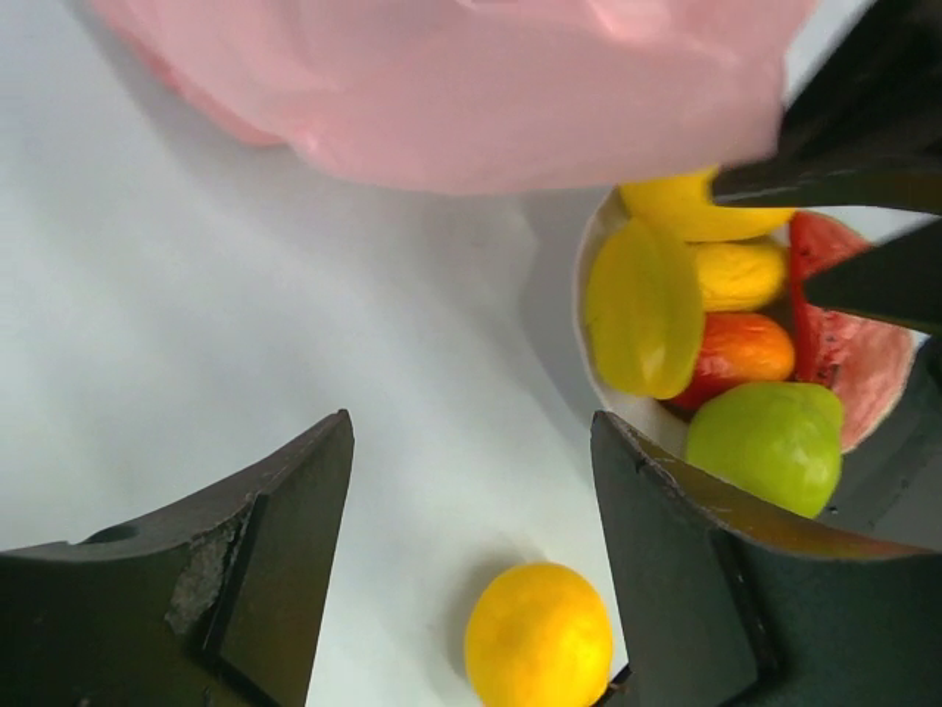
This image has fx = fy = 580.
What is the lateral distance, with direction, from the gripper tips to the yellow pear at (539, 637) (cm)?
3.1 to the right
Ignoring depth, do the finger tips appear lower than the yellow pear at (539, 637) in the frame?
no
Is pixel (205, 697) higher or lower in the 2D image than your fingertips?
lower
